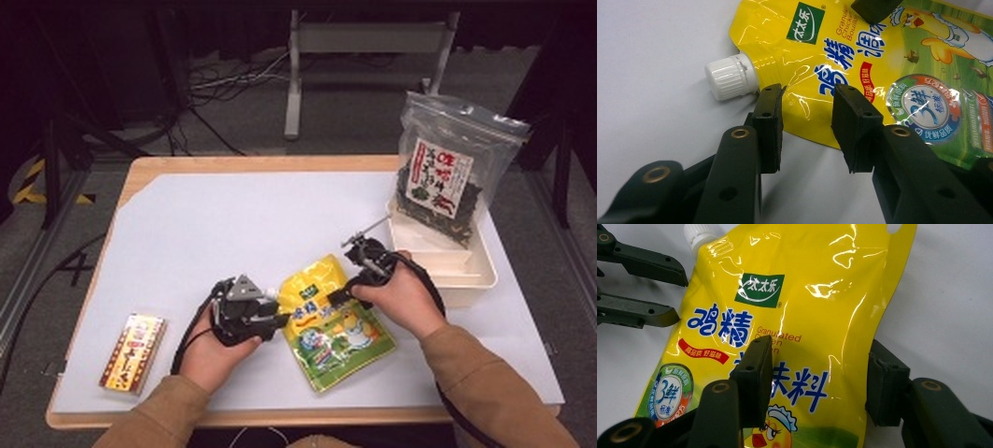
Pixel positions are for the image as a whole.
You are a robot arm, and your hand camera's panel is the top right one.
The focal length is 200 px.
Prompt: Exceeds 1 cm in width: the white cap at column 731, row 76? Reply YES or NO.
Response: YES.

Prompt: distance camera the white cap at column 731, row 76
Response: ~10.4 cm.

